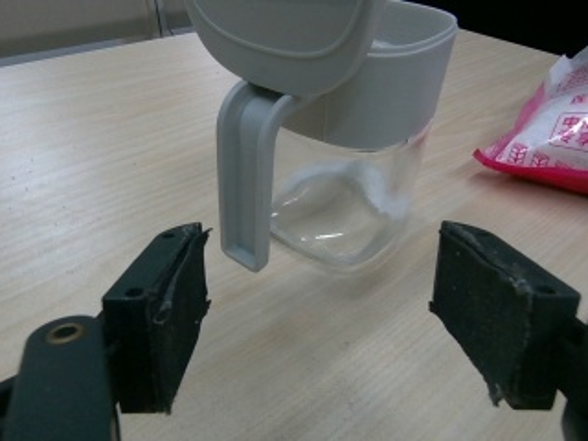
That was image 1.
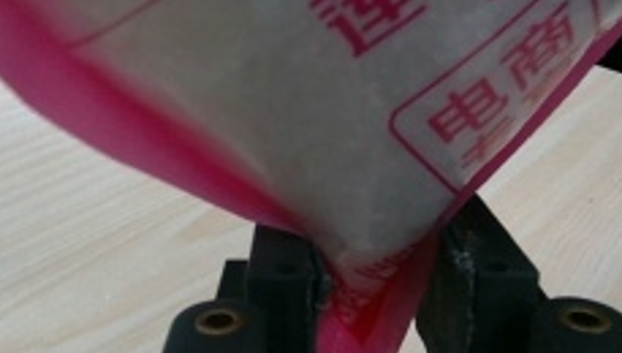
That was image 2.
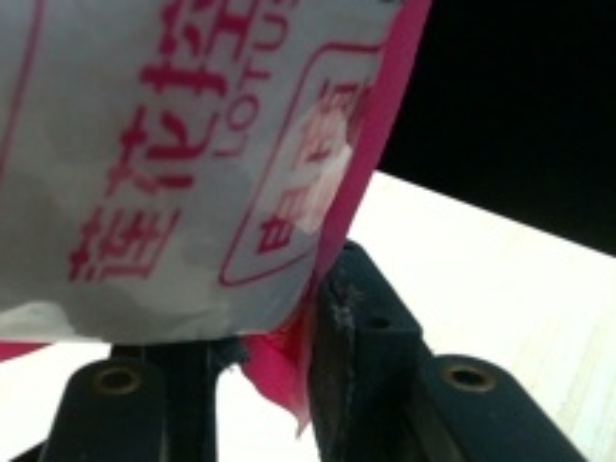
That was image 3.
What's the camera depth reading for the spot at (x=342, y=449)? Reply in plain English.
It's 3.2in away.
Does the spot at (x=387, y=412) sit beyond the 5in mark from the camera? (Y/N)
N
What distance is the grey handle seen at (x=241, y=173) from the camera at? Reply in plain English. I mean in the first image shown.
Looks like 5.5in.
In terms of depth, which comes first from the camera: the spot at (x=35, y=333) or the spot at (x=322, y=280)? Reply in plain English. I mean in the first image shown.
The nearer one is the spot at (x=35, y=333).
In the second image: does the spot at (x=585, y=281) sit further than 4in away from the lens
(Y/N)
Y
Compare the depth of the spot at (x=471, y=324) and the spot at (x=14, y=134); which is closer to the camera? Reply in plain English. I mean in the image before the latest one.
The spot at (x=471, y=324) sits closer.
